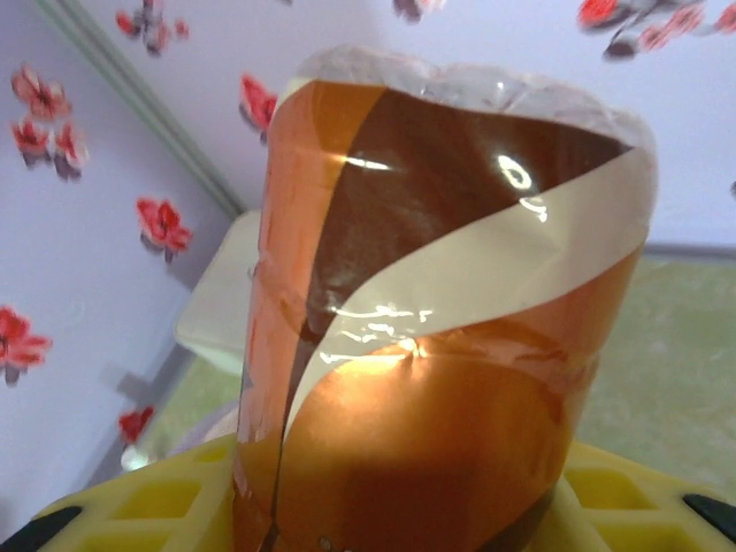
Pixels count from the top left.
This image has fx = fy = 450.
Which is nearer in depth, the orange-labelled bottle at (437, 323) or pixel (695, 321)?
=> the orange-labelled bottle at (437, 323)
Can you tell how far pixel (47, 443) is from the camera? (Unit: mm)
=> 634 mm
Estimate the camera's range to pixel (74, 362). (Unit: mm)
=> 653 mm
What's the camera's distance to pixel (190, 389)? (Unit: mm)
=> 701 mm
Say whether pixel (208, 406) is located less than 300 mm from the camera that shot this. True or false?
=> false
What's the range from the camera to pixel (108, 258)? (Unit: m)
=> 0.681 m
